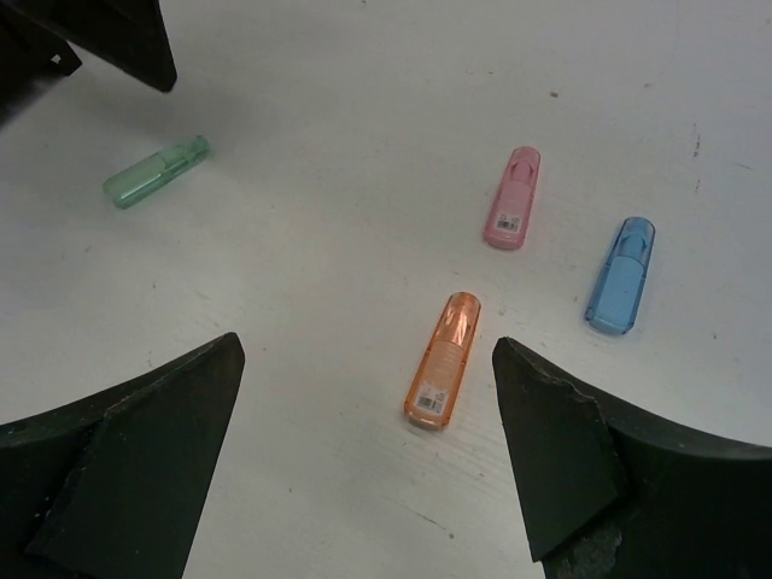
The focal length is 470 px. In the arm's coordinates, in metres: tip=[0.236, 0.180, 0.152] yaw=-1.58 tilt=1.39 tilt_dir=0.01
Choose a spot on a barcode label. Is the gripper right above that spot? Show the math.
Barcode label: at (508, 222)
Where the gripper would land: (397, 439)
Offset right in the image ≈ 0.075 m
Offset up in the image ≈ 0.135 m
Image right, in the arm's axes = (cos(yaw), sin(yaw)) = (cos(-1.58), sin(-1.58)) = (-0.009, -1.000)
Image up, in the arm's axes = (-sin(yaw), cos(yaw)) = (1.000, -0.009)
Move = offset right · image right + offset up · image up = 0.075 · (-0.009, -1.000) + 0.135 · (1.000, -0.009) = (0.134, -0.076) m
Target = tip + move = (0.236, 0.180) + (0.134, -0.076) = (0.370, 0.104) m
Length of the move = √(0.134² + (-0.076)²) = 0.154 m
Lined up (within 0.02 m)? 0.154 ≥ 0.02, so no
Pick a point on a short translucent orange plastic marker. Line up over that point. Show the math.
Short translucent orange plastic marker: at (430, 401)
Where the gripper would land: (397, 439)
Offset right in the image ≈ 0.019 m
Offset up in the image ≈ 0.018 m
Image right, in the arm's axes = (cos(yaw), sin(yaw)) = (cos(-1.58), sin(-1.58)) = (-0.009, -1.000)
Image up, in the arm's axes = (-sin(yaw), cos(yaw)) = (1.000, -0.009)
Move = offset right · image right + offset up · image up = 0.019 · (-0.009, -1.000) + 0.018 · (1.000, -0.009) = (0.018, -0.019) m
Target = tip + move = (0.236, 0.180) + (0.018, -0.019) = (0.254, 0.161) m
Length of the move = √(0.018² + (-0.019)²) = 0.026 m
Already lined up (within 0.02 m)? 0.026 ≥ 0.02, so no
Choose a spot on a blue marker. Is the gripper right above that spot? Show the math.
Blue marker: at (612, 310)
Where the gripper would land: (397, 439)
Offset right in the image ≈ 0.128 m
Offset up in the image ≈ 0.070 m
Image right, in the arm's axes = (cos(yaw), sin(yaw)) = (cos(-1.58), sin(-1.58)) = (-0.009, -1.000)
Image up, in the arm's axes = (-sin(yaw), cos(yaw)) = (1.000, -0.009)
Move = offset right · image right + offset up · image up = 0.128 · (-0.009, -1.000) + 0.070 · (1.000, -0.009) = (0.069, -0.129) m
Target = tip + move = (0.236, 0.180) + (0.069, -0.129) = (0.305, 0.051) m
Length of the move = √(0.069² + (-0.129)²) = 0.146 m
Lined up (within 0.02 m)? 0.146 ≥ 0.02, so no
